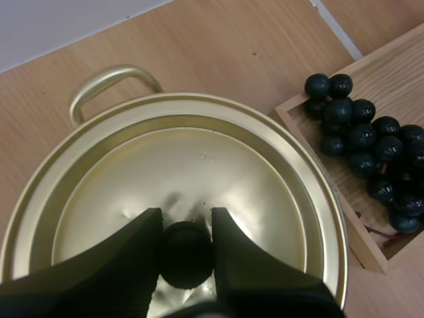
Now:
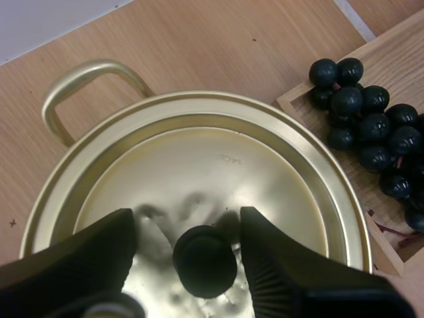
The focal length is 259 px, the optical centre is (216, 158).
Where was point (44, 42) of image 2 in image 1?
[59, 47]
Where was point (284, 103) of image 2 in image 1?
[281, 112]
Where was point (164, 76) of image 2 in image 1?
[171, 83]
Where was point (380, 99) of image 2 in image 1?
[367, 111]
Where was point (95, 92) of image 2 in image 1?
[105, 95]
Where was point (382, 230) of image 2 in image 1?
[369, 231]
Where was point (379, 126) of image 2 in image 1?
[366, 135]
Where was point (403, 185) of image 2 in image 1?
[387, 189]
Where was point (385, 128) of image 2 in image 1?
[371, 137]
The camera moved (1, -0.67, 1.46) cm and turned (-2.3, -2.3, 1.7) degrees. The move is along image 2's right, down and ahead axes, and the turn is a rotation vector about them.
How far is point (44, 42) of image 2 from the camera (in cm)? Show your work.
In image 1: (59, 47)
Lens distortion: small
Without the rotation = (59, 47) rotated by (2.3, 2.3, -1.7) degrees = (67, 42)
Parallax in x = 67 - 44 = 23 px
Pixels from centre = 67 - 216 = -149 px
Depth = (focal length * move right - pixels from centre * move ahead) / parallax = (259 * 1 - (-149) * 1.46) / 23 = (259 - (-217.54)) / 23 = 476.54 / 23 = 20.7 cm
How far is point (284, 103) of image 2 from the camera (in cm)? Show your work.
In image 1: (281, 112)
Lens distortion: small
Without the rotation = (281, 112) rotated by (2.3, 2.3, -1.7) degrees = (291, 99)
Parallax in x = 291 - 284 = 7 px, too small to triangulate
Depth ~ 20.0 cm
